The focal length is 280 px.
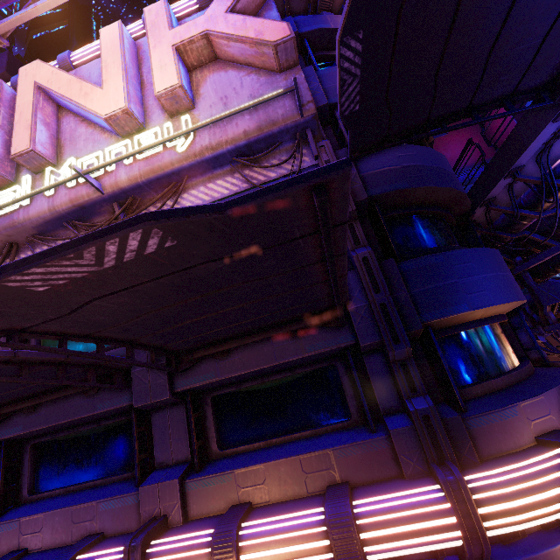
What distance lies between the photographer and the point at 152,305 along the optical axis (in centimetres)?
351

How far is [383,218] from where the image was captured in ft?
20.8

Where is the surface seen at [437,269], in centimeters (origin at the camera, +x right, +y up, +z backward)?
(324, 22, -574)

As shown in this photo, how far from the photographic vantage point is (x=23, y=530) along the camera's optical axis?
597cm

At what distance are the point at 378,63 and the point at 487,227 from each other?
9420 millimetres

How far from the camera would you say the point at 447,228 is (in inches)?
301

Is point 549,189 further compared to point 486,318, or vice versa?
point 549,189

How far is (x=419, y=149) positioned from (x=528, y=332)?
550 centimetres

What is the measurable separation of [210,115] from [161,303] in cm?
534

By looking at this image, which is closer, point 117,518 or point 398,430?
point 398,430

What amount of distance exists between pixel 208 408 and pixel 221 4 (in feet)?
31.5

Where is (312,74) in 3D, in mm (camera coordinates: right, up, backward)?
(891, 5573, -7605)

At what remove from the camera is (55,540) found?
5.77m

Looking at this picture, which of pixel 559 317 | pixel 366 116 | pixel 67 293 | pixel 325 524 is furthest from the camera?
pixel 559 317

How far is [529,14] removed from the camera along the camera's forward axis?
4332 mm

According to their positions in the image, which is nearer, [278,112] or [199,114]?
[278,112]

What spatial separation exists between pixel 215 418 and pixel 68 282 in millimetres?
5122

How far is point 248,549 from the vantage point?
14.0ft

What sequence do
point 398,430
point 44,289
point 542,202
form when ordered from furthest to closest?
1. point 542,202
2. point 398,430
3. point 44,289

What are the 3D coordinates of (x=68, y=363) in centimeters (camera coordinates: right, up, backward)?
(-388, -153, -514)

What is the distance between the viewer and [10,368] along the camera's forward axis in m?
4.60

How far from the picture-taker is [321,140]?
6.76m

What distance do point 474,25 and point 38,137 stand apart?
31.3 ft
